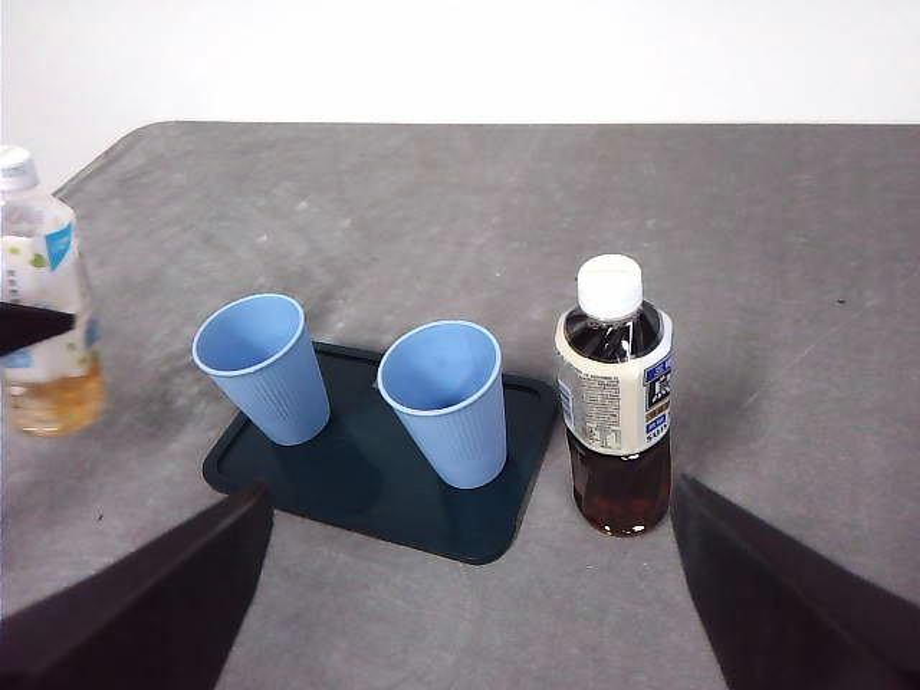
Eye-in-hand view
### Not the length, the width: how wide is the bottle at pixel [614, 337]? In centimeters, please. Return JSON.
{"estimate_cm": 5.8}

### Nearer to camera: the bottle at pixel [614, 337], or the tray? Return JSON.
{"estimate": "bottle"}

